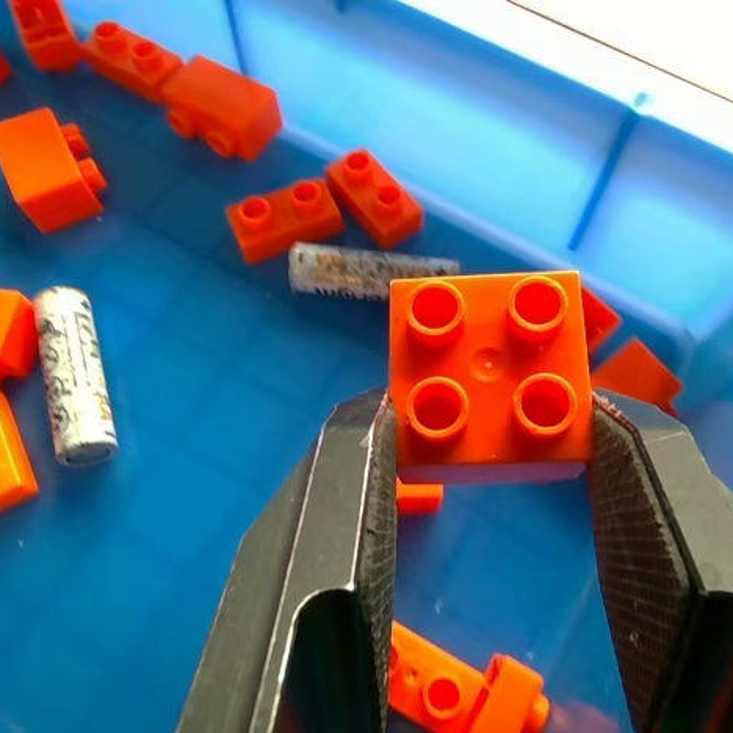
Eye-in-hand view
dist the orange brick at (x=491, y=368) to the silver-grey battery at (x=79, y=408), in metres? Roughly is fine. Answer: 0.11 metres.
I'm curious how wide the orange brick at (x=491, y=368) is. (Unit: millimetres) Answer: 31 millimetres.
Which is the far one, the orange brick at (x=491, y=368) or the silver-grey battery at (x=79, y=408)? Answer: The silver-grey battery.
